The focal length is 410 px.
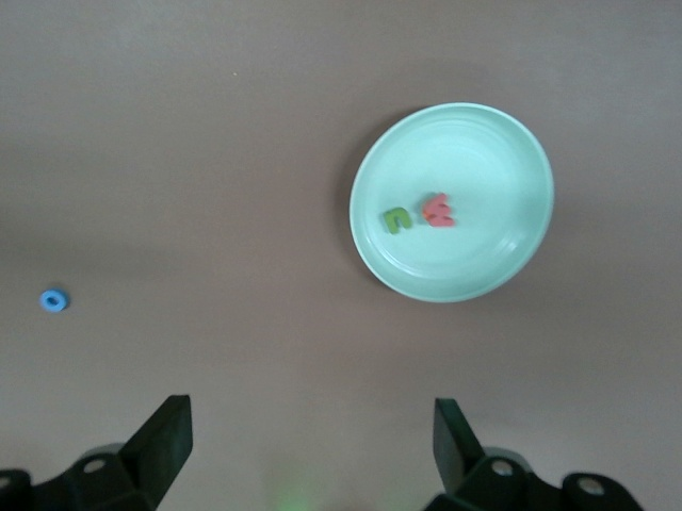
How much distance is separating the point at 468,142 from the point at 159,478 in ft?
1.213

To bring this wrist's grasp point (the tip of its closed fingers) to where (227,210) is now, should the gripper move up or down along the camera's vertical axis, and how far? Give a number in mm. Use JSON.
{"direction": "up", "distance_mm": 108}

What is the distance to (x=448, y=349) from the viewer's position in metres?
0.490

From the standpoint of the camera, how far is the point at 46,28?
0.355 m

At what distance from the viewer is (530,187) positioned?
40.7 centimetres

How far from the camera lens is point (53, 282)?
44.1cm

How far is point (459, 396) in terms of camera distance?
0.516 m

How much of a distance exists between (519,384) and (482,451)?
0.447 metres

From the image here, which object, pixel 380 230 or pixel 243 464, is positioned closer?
pixel 380 230

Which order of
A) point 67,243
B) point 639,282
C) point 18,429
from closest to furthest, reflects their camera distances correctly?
point 67,243 → point 639,282 → point 18,429

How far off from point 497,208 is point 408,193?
0.309 ft

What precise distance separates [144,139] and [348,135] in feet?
0.641

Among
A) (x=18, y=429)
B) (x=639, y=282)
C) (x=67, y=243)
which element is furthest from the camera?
(x=18, y=429)

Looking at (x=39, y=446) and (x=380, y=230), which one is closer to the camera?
(x=380, y=230)

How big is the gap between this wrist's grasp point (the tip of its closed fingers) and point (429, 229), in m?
0.298

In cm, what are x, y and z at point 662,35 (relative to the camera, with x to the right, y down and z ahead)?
(29.1, -20.3, 37.5)

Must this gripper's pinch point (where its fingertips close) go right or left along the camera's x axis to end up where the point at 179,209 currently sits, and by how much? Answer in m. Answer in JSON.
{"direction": "left", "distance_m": 0.156}

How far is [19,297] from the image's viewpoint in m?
0.446

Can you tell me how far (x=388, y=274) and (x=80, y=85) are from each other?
0.341 metres

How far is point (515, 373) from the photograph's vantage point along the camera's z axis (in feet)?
1.660

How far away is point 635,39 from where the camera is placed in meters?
0.375

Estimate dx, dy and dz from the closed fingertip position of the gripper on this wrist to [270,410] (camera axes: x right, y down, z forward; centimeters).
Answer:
(-8.1, 13.2, 35.0)

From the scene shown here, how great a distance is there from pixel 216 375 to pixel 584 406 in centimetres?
46.8

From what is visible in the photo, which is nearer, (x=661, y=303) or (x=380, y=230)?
(x=380, y=230)

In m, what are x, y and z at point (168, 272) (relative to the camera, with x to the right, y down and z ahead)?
(-0.188, 0.016, 0.442)

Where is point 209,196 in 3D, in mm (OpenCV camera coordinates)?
(-135, -61, 413)

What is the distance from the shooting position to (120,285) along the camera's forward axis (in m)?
0.445
